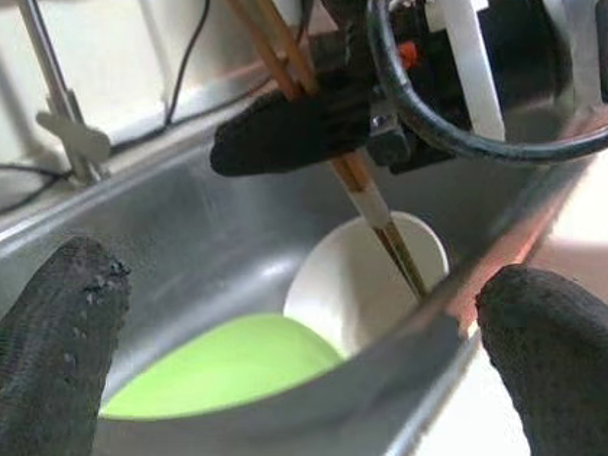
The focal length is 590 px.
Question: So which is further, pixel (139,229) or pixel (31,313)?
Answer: pixel (139,229)

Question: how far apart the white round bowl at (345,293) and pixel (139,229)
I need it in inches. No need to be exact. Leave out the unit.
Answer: 8

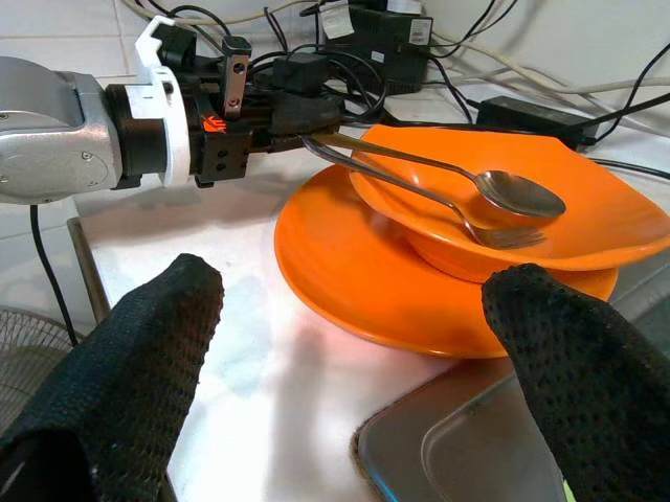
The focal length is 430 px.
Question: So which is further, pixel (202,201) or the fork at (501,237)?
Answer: pixel (202,201)

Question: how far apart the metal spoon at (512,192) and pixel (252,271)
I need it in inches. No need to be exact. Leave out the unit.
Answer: 7

